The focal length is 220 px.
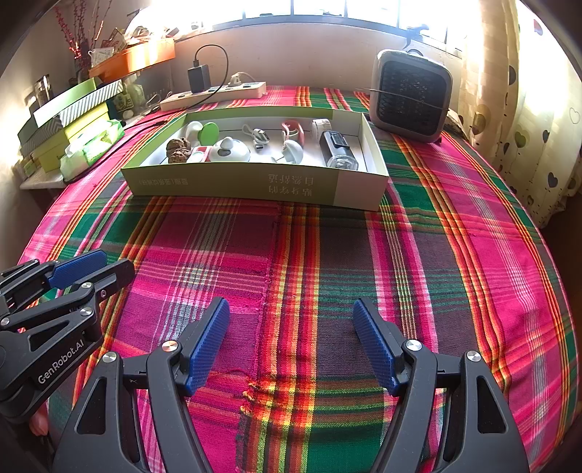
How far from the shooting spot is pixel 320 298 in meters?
0.13

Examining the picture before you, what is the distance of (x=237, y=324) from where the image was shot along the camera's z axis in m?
0.12

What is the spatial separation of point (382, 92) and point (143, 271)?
0.34 meters

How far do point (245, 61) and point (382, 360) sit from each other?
27.52 inches

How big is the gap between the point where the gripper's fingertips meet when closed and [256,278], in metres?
0.03

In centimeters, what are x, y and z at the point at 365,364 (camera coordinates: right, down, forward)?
(4.0, 6.3, 10.1)

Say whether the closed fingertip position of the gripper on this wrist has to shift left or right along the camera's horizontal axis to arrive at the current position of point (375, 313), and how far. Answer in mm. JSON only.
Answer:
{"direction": "right", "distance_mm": 38}

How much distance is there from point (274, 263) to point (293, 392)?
0.08 meters

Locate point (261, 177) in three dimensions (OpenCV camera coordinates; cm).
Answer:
(-2.0, -4.9, 15.9)

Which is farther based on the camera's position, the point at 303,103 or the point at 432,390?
the point at 303,103

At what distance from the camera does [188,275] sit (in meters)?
0.14

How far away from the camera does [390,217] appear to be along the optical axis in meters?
0.17

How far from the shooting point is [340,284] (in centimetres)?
13.2

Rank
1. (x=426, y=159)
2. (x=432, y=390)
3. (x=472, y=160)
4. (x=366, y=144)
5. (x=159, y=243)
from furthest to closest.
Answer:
1. (x=472, y=160)
2. (x=426, y=159)
3. (x=366, y=144)
4. (x=159, y=243)
5. (x=432, y=390)

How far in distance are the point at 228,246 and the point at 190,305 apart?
4.8 centimetres

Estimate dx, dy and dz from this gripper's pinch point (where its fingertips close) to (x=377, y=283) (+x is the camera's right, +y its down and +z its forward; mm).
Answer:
(54, -12, 2)

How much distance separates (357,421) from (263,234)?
0.13 meters

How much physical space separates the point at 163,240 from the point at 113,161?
0.25m

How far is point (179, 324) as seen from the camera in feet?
0.38

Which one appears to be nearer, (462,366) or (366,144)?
(462,366)

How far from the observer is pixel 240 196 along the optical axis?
0.581 feet

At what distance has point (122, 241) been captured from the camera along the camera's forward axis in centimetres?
15.5

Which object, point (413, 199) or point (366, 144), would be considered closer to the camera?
point (413, 199)

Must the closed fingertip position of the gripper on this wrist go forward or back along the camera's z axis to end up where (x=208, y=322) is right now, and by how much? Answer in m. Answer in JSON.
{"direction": "back", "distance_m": 0.042}

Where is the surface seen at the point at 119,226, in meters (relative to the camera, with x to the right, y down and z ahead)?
(-0.160, -0.016, 0.167)

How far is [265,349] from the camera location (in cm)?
10.8

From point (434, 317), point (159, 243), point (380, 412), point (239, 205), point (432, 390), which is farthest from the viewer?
point (239, 205)
